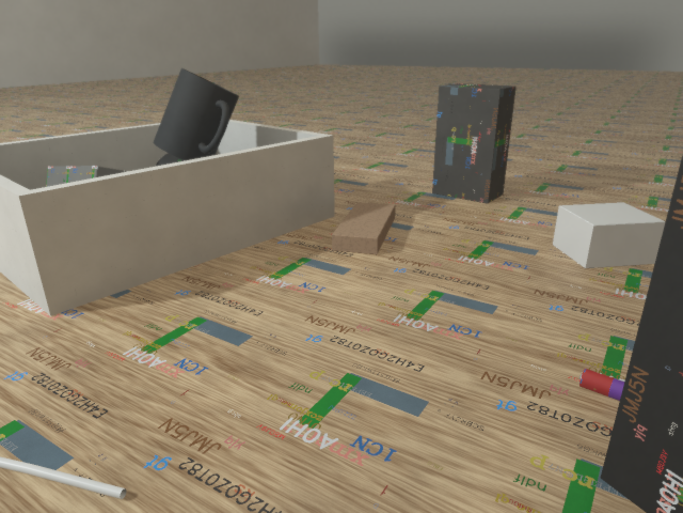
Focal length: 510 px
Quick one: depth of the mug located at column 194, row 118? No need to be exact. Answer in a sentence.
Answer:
The mug located at column 194, row 118 has a depth from the camera of 68cm.
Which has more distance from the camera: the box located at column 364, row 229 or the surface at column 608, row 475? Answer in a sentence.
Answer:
Of the surface at column 608, row 475 and the box located at column 364, row 229, the one farther from the camera is the box located at column 364, row 229.
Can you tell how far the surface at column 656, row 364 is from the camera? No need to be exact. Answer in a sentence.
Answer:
Looking through the camera, the surface at column 656, row 364 is about 26cm away.
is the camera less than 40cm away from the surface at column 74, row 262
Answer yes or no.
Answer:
No.
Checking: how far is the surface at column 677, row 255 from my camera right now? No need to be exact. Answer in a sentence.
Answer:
The surface at column 677, row 255 has a depth from the camera of 24cm.
